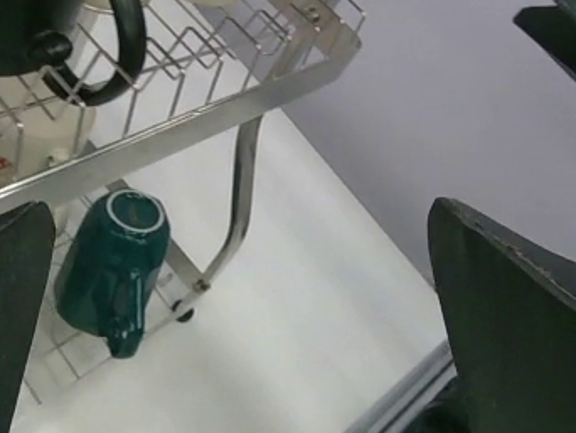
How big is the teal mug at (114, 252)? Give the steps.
Physical size ≈ 12.5 cm
Opposite edges: (92, 335), (132, 190)
Apparent size = √((132 − 92)² + (335 − 190)²) = 150 px
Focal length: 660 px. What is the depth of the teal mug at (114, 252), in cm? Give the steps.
Distance = focal length × physical size / apparent size = 660 × 12.5 / 150 = 55.0 cm
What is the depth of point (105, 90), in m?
0.30
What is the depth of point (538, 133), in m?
0.80
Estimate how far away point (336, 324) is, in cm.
76.8
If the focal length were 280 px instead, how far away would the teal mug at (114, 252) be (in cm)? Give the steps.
Distance = focal length × physical size / apparent size = 280 × 12.5 / 150 = 23.3 cm
